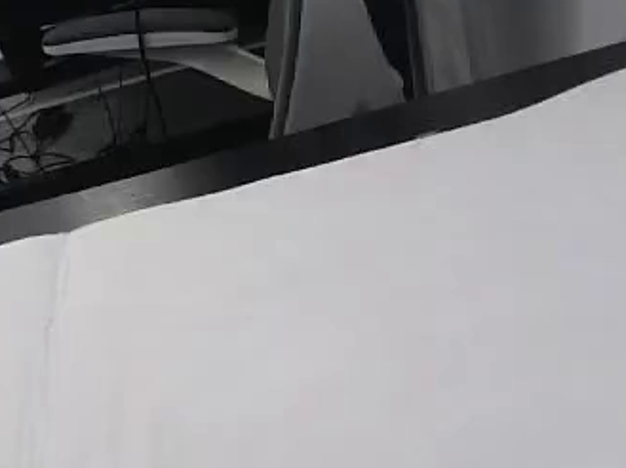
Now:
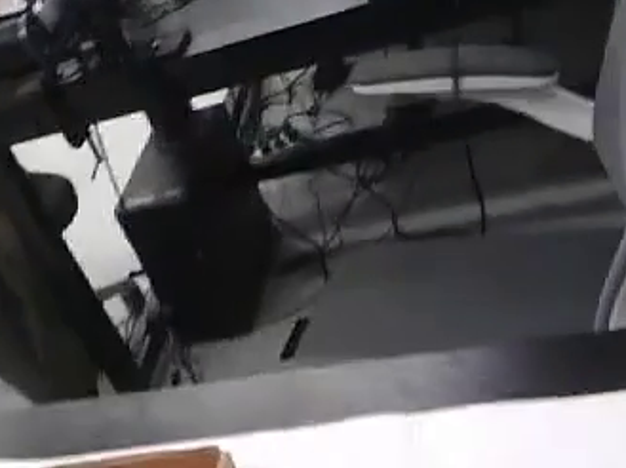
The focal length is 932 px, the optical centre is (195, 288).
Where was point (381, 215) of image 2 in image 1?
hidden
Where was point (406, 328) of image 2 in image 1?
hidden
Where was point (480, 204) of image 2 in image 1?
hidden
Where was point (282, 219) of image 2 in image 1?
hidden
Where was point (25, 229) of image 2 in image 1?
out of view
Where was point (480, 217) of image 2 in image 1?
hidden
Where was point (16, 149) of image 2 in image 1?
out of view
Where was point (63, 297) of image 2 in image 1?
out of view
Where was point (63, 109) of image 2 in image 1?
out of view
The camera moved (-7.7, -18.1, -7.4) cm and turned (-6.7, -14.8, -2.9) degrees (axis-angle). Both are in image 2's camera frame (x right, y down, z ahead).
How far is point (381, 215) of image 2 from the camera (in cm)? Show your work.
Match in image 1: hidden, so can't triangulate
Depth ~ 205.8 cm
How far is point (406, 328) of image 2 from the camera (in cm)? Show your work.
Match in image 1: hidden, so can't triangulate
Depth ~ 113.7 cm
